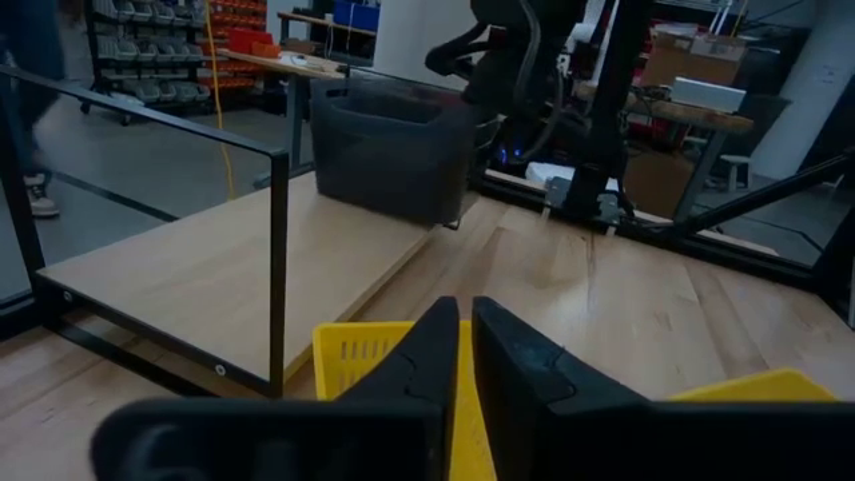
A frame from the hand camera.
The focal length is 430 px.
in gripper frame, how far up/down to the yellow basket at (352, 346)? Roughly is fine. down by 11 centimeters
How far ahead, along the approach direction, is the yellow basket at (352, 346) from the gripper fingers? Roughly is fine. 16 centimeters
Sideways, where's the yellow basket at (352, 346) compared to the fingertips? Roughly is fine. left by 6 centimeters
